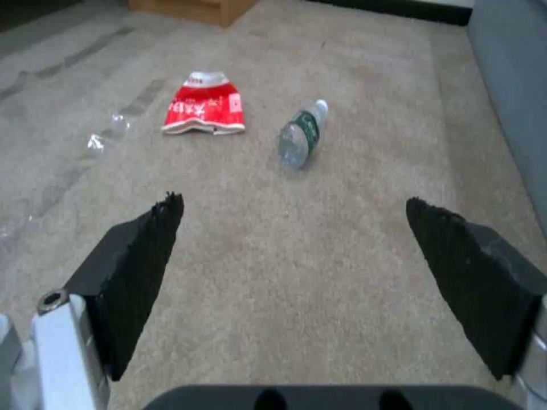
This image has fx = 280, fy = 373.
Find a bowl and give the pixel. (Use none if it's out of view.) none
Find the red-and-white packet and give the pixel. (Use none if it's out of view.) column 204, row 106
